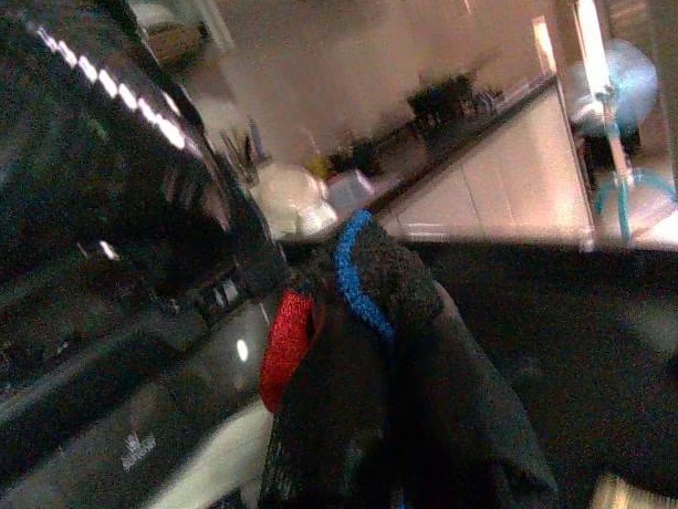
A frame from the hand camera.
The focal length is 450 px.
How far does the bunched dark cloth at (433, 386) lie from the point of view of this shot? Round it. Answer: 0.06 meters
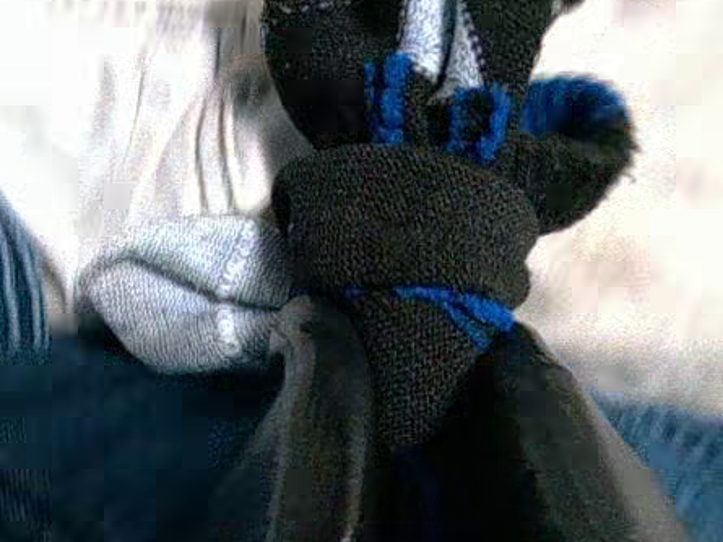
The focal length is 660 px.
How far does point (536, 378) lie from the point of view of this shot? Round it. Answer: 0.07 meters
